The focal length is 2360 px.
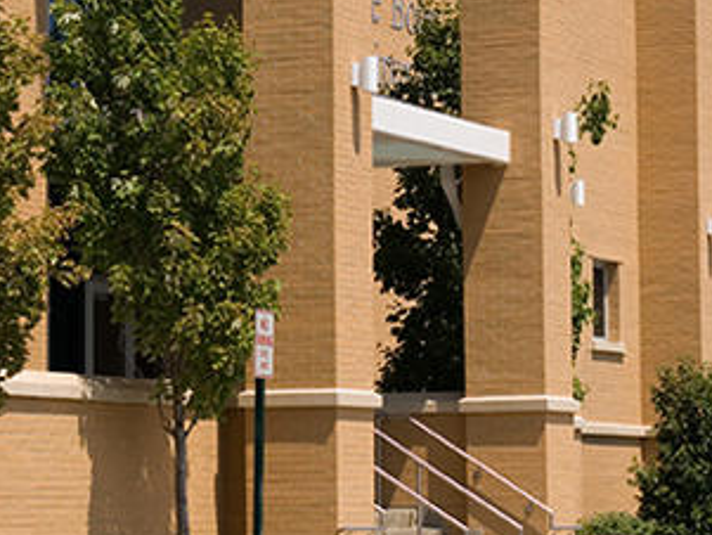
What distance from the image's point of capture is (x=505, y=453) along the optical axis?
30.2m

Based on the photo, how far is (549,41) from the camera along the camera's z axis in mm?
30567

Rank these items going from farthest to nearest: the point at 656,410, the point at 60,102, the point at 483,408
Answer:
the point at 656,410 > the point at 483,408 > the point at 60,102

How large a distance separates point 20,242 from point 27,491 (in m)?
3.44

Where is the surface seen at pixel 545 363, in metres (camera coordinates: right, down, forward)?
(2.40, 1.21, 29.99)

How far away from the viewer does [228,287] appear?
2456 cm

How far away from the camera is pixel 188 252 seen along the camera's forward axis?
24.2 meters

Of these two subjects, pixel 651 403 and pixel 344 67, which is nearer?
pixel 344 67

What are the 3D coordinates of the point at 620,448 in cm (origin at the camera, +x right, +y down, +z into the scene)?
(426, 292, 3815)

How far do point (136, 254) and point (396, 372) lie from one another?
27.6 feet

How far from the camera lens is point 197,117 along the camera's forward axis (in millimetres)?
24105

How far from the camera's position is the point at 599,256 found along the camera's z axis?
38.4 meters

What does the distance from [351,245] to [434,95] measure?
6.59 metres

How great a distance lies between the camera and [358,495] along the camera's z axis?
2620 cm

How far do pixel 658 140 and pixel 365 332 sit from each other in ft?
48.1

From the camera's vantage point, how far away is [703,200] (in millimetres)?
40267

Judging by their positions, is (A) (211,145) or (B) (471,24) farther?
(B) (471,24)

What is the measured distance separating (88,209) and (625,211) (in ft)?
56.2

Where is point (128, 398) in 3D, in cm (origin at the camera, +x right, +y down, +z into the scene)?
(-244, 141, 2528)

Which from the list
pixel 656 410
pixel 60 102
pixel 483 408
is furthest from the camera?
pixel 656 410

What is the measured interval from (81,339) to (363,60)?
4900mm

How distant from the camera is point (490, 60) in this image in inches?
1204
